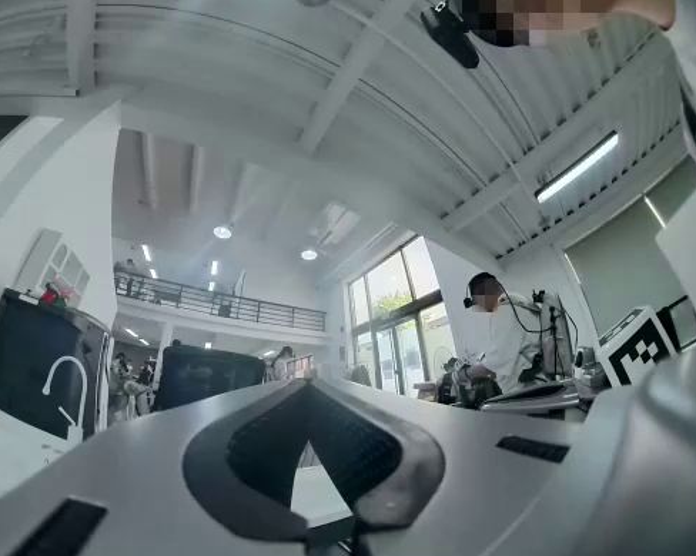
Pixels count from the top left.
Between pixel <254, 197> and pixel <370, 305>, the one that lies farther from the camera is pixel <370, 305>.
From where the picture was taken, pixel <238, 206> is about 16.0 feet away.
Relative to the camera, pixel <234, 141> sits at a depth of 3.9 feet.
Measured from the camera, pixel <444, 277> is 14.8 feet away.
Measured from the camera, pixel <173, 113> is 3.0 feet away.
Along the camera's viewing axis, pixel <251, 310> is 19.6 feet out.
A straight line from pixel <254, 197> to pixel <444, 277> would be 15.6 feet long.
